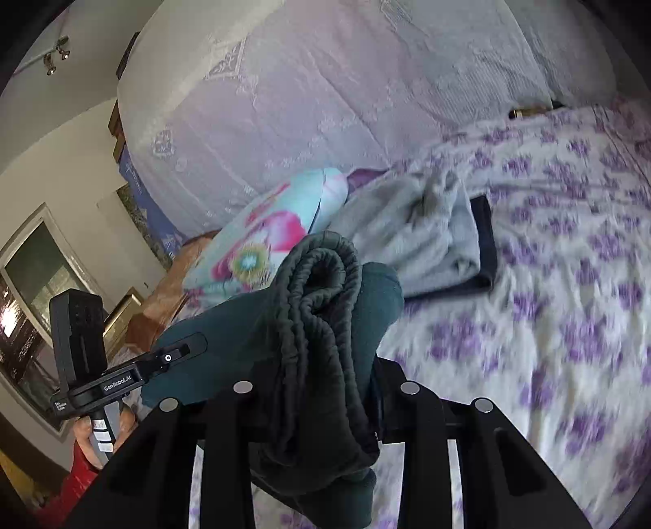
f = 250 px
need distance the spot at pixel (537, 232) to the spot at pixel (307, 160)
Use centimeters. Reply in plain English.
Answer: The 3D distance between the spot at pixel (537, 232) and the spot at pixel (307, 160) comes to 60.1 cm.
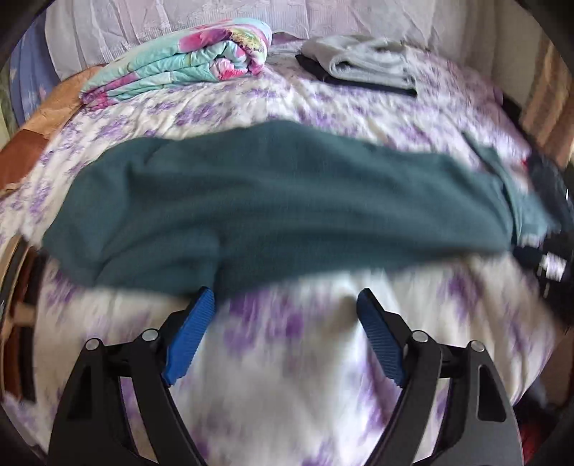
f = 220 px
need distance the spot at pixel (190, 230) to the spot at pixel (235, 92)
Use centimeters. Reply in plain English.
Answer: The 3D distance between the spot at pixel (190, 230) and the spot at pixel (235, 92) comes to 24.7 cm.
